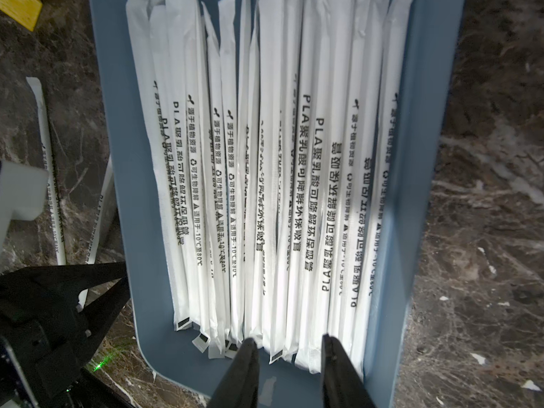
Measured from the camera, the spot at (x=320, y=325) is 0.168 metres away.
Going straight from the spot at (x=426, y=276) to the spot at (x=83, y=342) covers 0.226 metres.
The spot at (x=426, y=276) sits 0.140 metres from the camera.
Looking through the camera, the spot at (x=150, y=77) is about 0.165 metres away.
